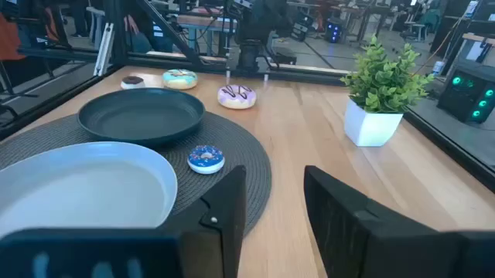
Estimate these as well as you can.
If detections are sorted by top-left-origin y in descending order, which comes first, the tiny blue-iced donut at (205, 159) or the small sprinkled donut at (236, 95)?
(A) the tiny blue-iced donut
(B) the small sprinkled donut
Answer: (A)
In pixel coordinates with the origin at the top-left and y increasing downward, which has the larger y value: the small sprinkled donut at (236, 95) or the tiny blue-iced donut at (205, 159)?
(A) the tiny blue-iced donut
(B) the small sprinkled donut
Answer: (A)
